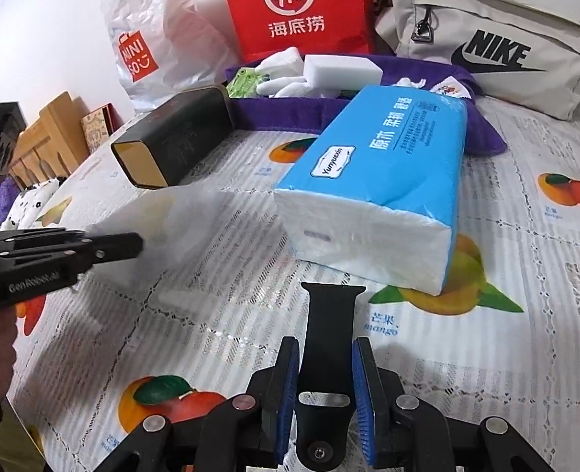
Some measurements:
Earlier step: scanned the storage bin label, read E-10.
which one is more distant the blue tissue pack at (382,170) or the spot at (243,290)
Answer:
The spot at (243,290)
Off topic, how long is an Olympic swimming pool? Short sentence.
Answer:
An Olympic swimming pool is 50 metres long.
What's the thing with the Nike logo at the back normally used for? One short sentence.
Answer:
It's a bag, used for carrying personal items.
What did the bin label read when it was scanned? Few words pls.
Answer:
It read E-10.
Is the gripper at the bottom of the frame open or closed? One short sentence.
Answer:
It's closed around a slim black object.
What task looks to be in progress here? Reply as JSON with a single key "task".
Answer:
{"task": "handling items on a cluttered table"}
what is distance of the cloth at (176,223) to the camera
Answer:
About 22.4 centimetres
